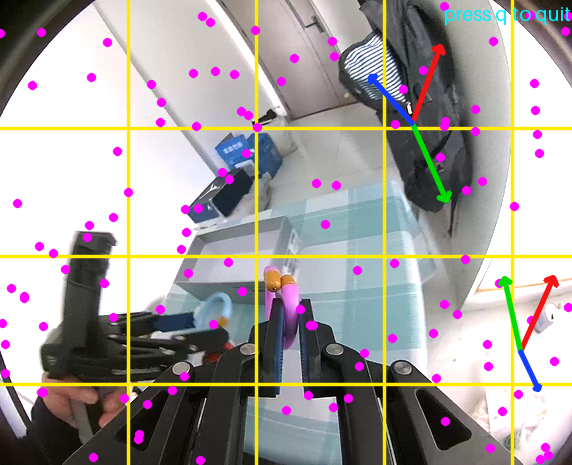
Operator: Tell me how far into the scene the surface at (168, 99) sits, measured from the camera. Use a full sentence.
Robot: The surface at (168, 99) appears at a camera distance of 99.8 cm.
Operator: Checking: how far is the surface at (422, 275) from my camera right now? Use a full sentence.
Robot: Looking through the camera, the surface at (422, 275) is about 46.9 cm away.
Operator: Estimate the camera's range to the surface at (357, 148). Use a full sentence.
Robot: From the viewpoint of this photo, the surface at (357, 148) is 126.3 cm away.
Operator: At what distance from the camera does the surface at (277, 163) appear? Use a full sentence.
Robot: From the lens, the surface at (277, 163) is about 150.7 cm away.
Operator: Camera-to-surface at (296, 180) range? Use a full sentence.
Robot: The distance between the lens and the surface at (296, 180) is 130.2 cm.
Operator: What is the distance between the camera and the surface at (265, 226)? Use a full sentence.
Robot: The surface at (265, 226) sits 30.5 cm from the camera.
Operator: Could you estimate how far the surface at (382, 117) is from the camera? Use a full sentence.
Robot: Looking through the camera, the surface at (382, 117) is about 35.6 cm away.
